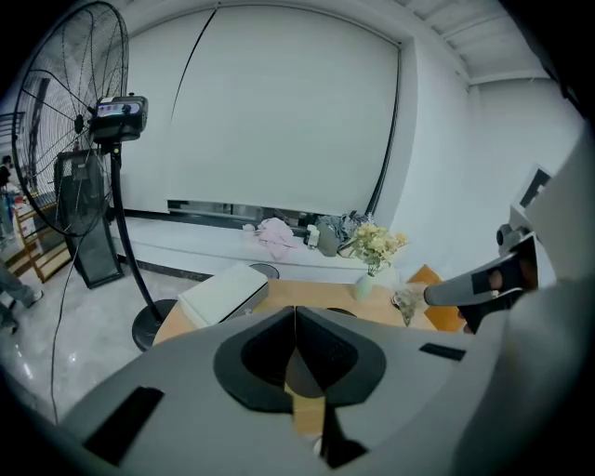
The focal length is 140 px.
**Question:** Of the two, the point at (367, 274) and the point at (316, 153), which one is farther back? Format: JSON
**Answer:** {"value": "point at (316, 153)"}

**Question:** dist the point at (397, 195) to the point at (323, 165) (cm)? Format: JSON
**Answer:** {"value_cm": 57.7}

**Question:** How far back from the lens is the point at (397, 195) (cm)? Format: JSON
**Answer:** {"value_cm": 85.5}

